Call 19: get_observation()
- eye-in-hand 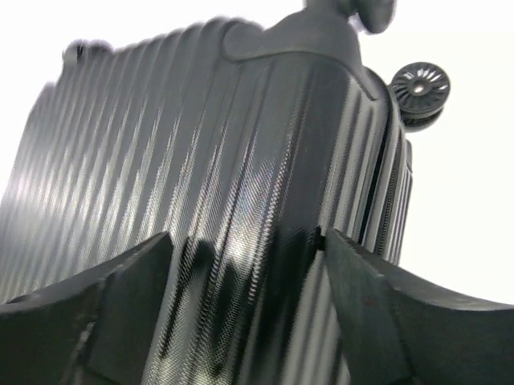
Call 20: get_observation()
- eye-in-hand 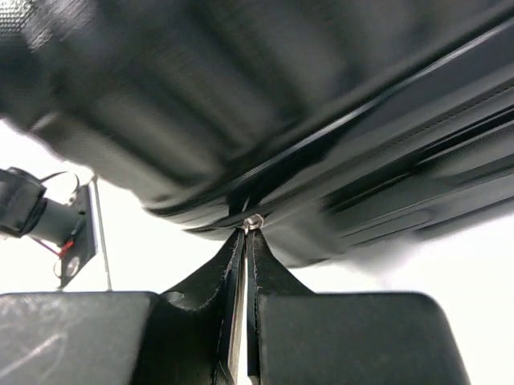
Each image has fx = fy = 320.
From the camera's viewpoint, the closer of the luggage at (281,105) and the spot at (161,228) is the luggage at (281,105).
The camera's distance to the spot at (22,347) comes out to 0.03 m.
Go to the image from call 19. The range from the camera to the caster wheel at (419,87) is 0.30 m.
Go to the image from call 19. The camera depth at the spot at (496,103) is 0.28 m.
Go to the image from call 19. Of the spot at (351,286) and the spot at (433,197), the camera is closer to the spot at (351,286).
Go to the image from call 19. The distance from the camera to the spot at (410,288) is 0.08 m.
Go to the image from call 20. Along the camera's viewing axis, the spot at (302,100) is 0.10 m out.
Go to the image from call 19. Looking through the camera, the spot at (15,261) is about 0.24 m away.
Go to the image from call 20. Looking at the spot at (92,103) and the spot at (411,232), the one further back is the spot at (411,232).
